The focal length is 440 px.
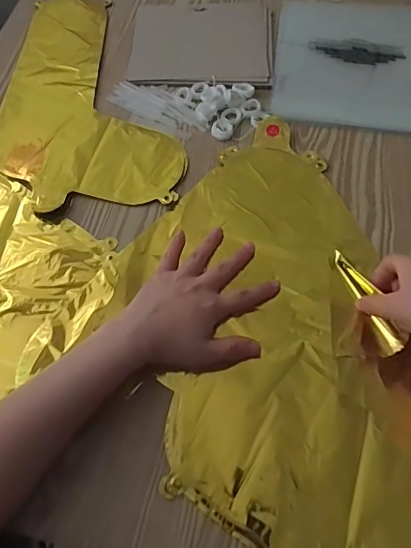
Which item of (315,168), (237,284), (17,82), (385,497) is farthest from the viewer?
(17,82)

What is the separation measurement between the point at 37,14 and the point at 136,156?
0.35 meters

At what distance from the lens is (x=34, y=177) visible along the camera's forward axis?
496 millimetres

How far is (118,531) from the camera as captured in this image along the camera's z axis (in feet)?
1.24

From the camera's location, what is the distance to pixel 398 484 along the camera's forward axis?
1.286 ft

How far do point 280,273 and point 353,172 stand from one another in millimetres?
157

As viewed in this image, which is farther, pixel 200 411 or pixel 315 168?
pixel 315 168

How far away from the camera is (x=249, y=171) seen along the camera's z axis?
1.641 feet

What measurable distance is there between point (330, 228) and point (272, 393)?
0.18 meters

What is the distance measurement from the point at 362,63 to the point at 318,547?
534mm

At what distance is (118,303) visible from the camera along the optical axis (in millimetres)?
446

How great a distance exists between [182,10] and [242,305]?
48.9cm

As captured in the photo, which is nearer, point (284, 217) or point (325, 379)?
point (325, 379)

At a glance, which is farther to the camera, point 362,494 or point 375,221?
point 375,221

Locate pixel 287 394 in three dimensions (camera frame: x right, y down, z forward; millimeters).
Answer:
(68, 97, 413)

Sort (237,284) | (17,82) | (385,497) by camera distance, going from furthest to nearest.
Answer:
(17,82) > (237,284) > (385,497)

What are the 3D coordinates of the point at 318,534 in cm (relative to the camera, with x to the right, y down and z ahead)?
(8.1, 18.5, 37.9)

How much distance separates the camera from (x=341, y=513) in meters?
0.39

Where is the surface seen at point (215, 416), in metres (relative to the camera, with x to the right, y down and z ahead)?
(0.006, 0.114, 0.406)

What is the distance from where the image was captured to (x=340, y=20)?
0.59 metres

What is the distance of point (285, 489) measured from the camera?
0.39m

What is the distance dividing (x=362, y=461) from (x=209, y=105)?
39.7 centimetres

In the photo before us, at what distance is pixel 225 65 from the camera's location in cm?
59.8
